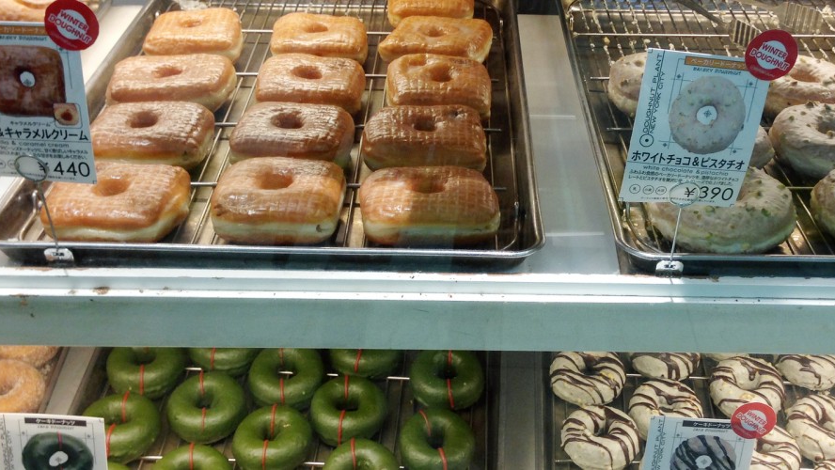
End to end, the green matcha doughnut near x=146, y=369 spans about 6.6 cm.
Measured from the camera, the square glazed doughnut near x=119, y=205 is 66.4 cm away.
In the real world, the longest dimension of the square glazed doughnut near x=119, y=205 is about 9.5 cm.
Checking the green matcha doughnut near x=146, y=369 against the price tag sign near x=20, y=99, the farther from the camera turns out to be the green matcha doughnut.
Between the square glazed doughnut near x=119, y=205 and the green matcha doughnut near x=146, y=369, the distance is 26.1 cm.
